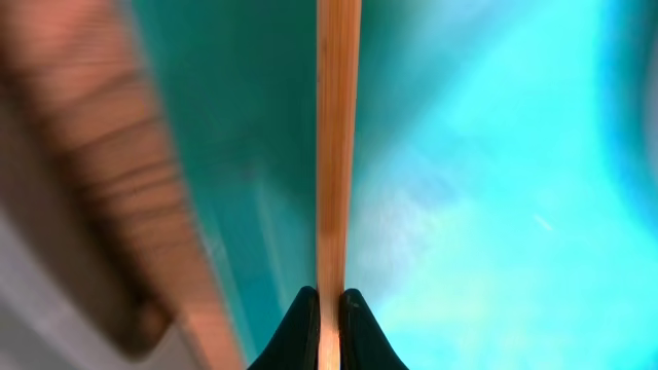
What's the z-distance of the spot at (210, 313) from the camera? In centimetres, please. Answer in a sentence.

The depth is 15.3 cm.

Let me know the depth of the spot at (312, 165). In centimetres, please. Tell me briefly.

About 10.7 cm.

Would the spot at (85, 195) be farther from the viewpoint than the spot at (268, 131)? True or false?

True

